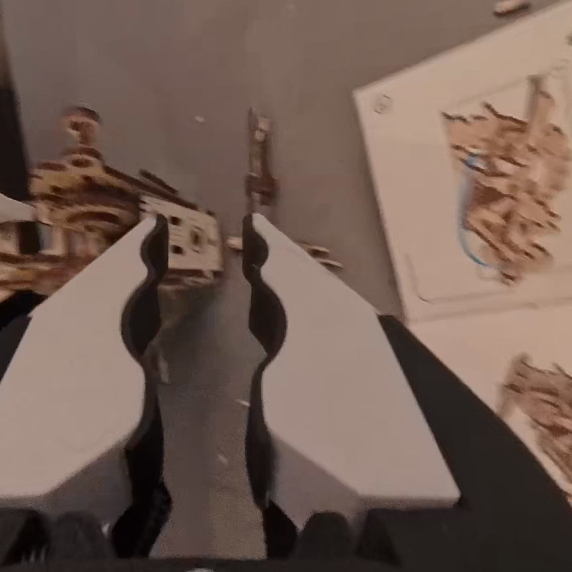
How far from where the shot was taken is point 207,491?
0.226 meters

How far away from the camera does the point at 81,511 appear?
6.3 centimetres

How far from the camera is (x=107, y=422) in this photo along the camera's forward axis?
0.070 meters

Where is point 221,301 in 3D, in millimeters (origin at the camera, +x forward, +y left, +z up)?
(234, 35, -7)

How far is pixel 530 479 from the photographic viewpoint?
0.074 metres

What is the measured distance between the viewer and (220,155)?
0.804 ft

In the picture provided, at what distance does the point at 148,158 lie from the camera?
27.1 centimetres

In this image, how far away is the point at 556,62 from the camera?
156 mm

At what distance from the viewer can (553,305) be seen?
0.169m

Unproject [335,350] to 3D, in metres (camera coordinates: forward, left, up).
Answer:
(0.089, -0.007, -0.011)

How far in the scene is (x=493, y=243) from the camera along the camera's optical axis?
6.86 inches

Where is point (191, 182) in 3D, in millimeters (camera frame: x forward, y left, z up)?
(252, 55, 56)
